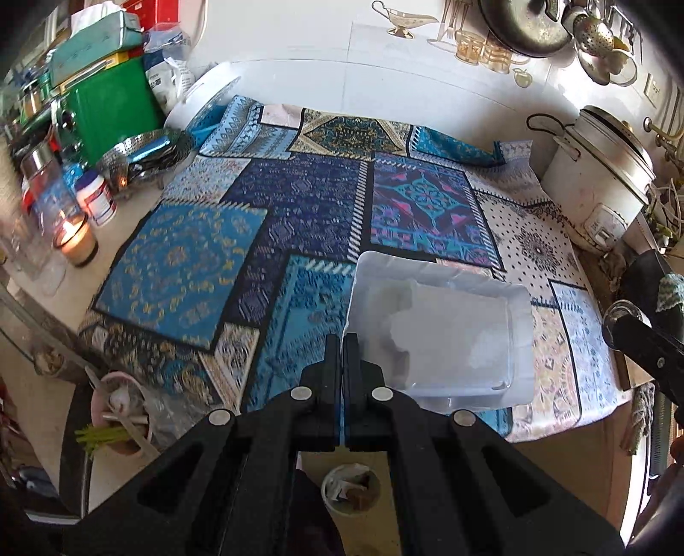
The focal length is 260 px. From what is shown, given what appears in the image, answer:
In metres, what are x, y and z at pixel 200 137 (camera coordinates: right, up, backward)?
(-0.280, 0.271, -0.411)

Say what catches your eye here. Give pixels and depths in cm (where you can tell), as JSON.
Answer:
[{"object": "green box", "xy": [111, 107]}, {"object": "metal steamer basket", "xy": [145, 150], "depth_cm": 32.4}, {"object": "patterned cloth", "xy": [299, 205], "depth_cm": 35.0}, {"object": "clear plastic tray", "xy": [445, 338]}, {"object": "lit candle", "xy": [79, 240]}]

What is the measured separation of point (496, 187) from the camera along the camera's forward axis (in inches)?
18.85

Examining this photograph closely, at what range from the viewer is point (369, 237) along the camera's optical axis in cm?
32.6

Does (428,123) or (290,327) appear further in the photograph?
(428,123)

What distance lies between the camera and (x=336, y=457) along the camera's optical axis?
179 millimetres

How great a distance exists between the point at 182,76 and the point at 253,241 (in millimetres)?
376

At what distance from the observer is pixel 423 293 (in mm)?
122

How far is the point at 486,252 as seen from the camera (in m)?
0.337

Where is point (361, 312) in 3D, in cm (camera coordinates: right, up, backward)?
(0.8, -1.7, -11.9)

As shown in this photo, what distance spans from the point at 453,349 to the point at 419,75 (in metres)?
0.545

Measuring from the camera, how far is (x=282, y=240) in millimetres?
307

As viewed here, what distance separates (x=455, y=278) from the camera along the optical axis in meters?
0.126

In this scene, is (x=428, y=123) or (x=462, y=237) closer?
(x=462, y=237)

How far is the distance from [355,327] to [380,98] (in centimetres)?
53.3

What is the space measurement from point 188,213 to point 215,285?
0.474 feet

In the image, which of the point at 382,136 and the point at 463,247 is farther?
the point at 382,136

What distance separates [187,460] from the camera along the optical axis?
4.8cm
